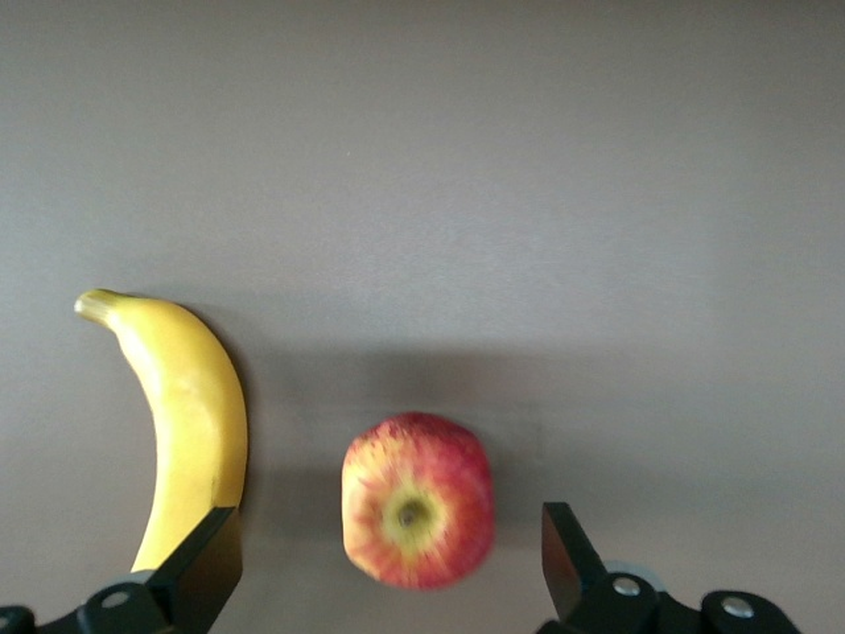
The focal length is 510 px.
1. In this wrist-cam shot, is the banana located at (185,423) on the left or the right side of the fingers?
From what I can see, left.
2. Tell me the distance from the viewpoint to the banana located at (185,423). [centimeters]
Maybe 23.4 centimetres.
3. Robot self-check: advance 2.2 centimetres in gripper direction; still short of the apple located at (419,499)? Answer yes or no.
yes
4. what sideways move puts the gripper in line with the apple located at (419,499)? [centimeters]
It comes to 0.7 centimetres right.
